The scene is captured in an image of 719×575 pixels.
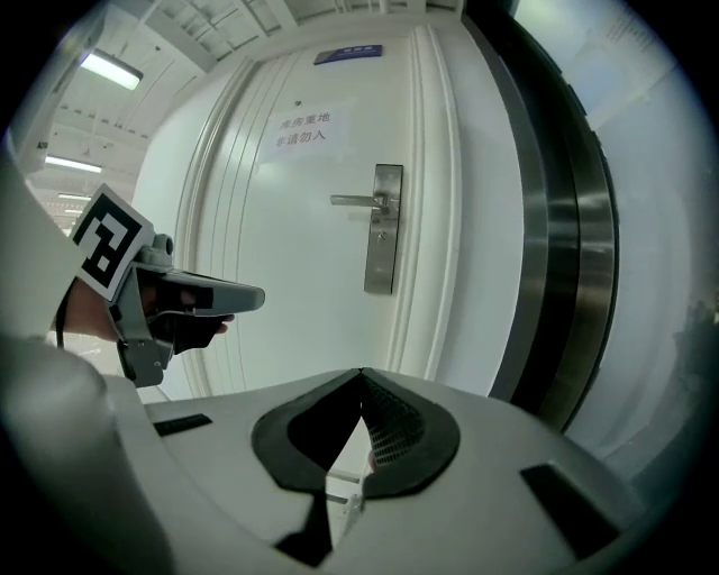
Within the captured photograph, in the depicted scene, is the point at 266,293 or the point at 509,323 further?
the point at 266,293

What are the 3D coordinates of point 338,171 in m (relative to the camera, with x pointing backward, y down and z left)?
(-0.409, -0.317, 0.066)

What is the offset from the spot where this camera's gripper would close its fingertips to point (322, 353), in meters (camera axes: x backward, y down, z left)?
(-0.351, 0.135, 0.106)

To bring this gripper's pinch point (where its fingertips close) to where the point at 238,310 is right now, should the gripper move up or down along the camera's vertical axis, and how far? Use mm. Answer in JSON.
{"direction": "up", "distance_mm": 29}

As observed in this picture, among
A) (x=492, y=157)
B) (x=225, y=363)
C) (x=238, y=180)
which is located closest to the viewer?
(x=492, y=157)

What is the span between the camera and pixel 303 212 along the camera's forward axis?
43.6 cm

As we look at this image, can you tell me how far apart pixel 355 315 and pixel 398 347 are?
5.27 inches

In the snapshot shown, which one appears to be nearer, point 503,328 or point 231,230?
point 503,328

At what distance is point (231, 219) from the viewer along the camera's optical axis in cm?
48.2

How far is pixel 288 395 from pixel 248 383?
69.1 centimetres

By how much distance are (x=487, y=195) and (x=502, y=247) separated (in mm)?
128

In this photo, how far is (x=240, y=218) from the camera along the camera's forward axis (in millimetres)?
475

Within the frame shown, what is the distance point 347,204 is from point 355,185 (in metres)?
0.099

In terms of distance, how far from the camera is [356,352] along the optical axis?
0.439 metres

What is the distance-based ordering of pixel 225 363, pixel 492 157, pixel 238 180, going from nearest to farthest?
1. pixel 492 157
2. pixel 238 180
3. pixel 225 363

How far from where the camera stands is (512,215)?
0.313 metres

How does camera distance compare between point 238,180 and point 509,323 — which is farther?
point 238,180

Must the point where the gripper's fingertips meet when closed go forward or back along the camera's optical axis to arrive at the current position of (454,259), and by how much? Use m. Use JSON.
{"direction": "forward", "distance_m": 0.222}

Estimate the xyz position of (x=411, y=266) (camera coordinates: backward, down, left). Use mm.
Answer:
(-367, -45, -109)

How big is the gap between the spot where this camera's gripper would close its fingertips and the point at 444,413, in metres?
0.064

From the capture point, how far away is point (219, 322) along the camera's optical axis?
0.144 m

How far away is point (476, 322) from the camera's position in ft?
1.147

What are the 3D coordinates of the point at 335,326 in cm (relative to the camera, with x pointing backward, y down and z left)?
(-44.4, 10.5, 7.4)

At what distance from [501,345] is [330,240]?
514 millimetres

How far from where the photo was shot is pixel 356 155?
39.6 centimetres

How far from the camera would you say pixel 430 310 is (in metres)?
0.353

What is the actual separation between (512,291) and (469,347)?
0.569 ft
